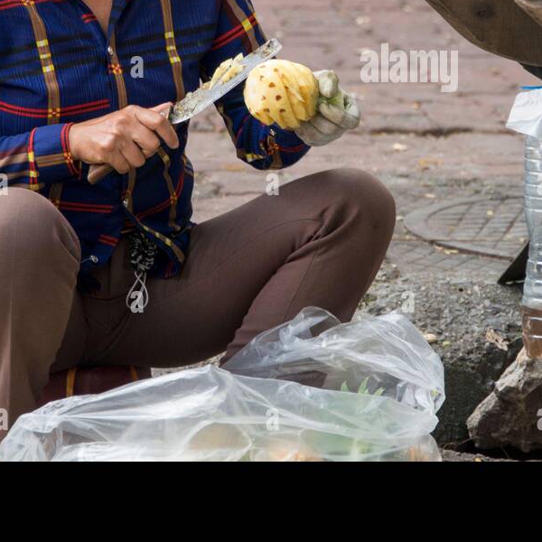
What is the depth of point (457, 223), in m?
4.25
